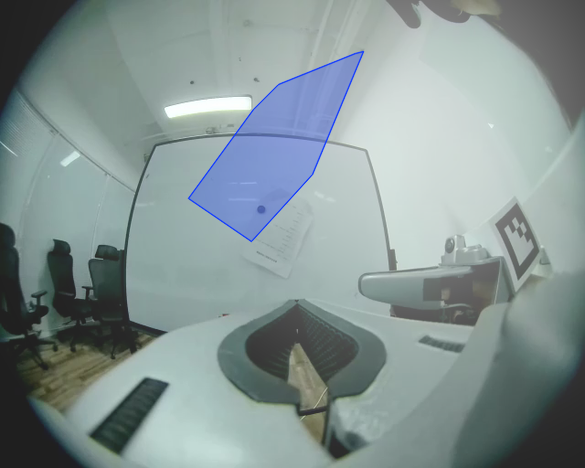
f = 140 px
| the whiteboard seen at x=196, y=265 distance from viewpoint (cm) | 42 |
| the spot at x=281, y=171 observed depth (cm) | 55 |
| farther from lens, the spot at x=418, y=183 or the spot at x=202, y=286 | spot at x=418, y=183 |
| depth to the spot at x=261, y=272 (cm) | 46 |
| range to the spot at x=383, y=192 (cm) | 117 |
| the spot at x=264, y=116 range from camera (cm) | 192 |
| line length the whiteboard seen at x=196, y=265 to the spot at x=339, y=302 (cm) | 54 |
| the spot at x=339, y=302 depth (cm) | 48 |
